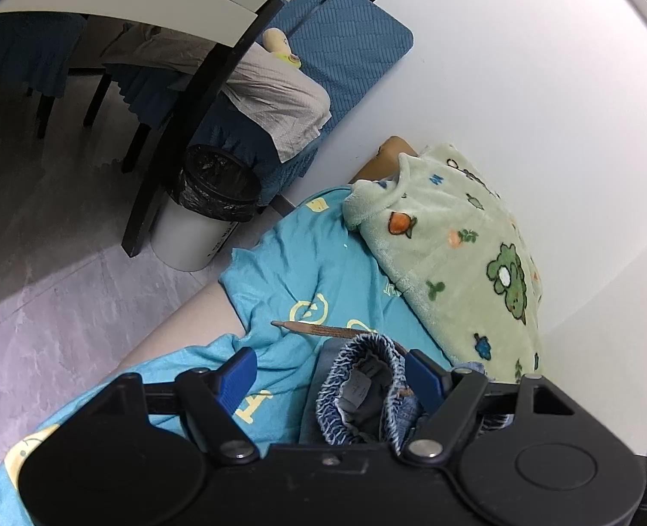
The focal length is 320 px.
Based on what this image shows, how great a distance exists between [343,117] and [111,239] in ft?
2.753

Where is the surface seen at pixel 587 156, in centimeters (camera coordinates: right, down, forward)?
(95.4, -40.4, 81.5)

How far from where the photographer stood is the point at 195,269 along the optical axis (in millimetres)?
786

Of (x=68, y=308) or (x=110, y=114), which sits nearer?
(x=68, y=308)

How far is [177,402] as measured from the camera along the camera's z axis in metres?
0.086

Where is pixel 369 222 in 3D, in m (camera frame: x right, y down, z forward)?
(0.081, -0.073, 0.563)

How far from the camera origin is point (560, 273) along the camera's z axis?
1.010 meters

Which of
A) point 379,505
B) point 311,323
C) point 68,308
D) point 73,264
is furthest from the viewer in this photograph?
point 73,264

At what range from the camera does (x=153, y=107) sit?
0.696m

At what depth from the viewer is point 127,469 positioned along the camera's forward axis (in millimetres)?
44

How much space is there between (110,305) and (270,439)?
0.533 m

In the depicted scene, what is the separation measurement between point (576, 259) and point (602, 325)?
0.282m

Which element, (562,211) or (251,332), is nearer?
(251,332)

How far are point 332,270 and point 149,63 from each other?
689mm

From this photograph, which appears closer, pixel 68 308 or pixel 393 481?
pixel 393 481

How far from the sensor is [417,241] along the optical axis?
573 mm

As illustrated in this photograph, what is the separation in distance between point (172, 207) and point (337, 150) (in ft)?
2.141

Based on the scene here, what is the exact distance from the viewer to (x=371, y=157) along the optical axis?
107.5 cm

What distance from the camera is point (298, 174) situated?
102.3cm

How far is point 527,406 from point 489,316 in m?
0.574

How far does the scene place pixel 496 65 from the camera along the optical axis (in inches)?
31.97

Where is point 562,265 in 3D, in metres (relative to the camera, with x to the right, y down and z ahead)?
(0.937, -0.002, 0.997)

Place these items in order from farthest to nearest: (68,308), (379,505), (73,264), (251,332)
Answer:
(73,264) > (68,308) > (251,332) > (379,505)
